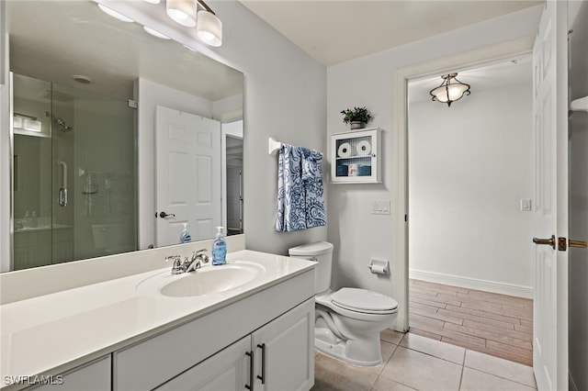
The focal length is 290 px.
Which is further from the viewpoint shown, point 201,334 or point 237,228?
point 237,228

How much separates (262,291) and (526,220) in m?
3.21

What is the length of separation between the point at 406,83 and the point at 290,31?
3.35ft

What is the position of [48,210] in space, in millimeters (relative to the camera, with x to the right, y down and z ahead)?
(-892, 55, 1057)

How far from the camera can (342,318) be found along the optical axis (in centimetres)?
195

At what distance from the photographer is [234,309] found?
104 centimetres

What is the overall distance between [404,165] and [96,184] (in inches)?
81.3

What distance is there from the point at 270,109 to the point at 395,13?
1.05 metres

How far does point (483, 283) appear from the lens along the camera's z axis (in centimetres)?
330

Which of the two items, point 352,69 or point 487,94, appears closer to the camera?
point 352,69

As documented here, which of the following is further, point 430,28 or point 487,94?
point 487,94

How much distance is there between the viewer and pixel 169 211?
4.81ft

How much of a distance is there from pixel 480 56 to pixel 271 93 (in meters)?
1.50

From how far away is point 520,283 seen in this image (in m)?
3.10

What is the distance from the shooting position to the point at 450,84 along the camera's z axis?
2752mm

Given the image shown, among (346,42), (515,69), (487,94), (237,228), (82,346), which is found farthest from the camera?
(487,94)

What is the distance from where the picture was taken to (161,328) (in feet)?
2.63

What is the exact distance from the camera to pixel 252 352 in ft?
3.64

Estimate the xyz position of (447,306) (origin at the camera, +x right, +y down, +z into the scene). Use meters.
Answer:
(1.53, 1.10, 2.90)

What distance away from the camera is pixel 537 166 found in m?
1.62

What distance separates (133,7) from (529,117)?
11.9 ft

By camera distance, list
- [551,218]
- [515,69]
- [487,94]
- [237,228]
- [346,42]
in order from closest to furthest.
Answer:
1. [551,218]
2. [237,228]
3. [346,42]
4. [515,69]
5. [487,94]

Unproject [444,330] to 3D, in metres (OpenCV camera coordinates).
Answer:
(1.23, 1.11, 2.38)
